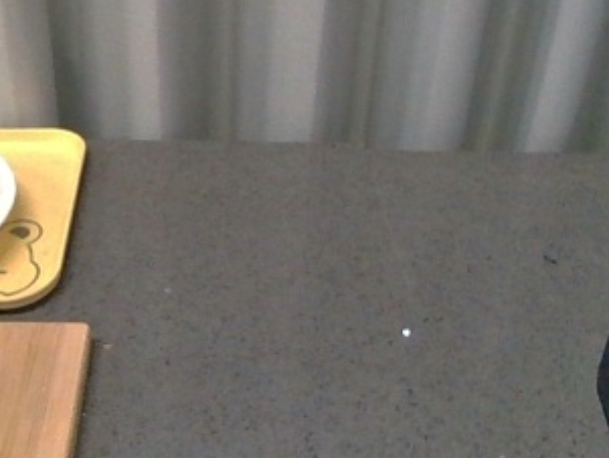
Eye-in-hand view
**Question:** Find the distance between the surface at (x=43, y=446) and the camera. Roughly is fine. Spell it out.
**Answer:** Fifteen inches.

**Question:** Report the depth value at the surface at (x=436, y=300). Roughly is fine. Spell it out.
**Answer:** Twenty-two inches.

**Question:** what depth is the surface at (x=243, y=272) at
Roughly is fine. Spell it out.
**Answer:** Twenty-two inches.

**Question:** The surface at (x=401, y=369) and the surface at (x=346, y=88): which one is nearer to the camera?
**Answer:** The surface at (x=401, y=369).

**Question:** Tell me if the surface at (x=130, y=17) is nearer to the camera than 20 inches.
**Answer:** Nope.

**Question:** What's the z-distance of the surface at (x=69, y=106) from the camera? Roughly is fine. Spell it out.
**Answer:** Twenty-nine inches.

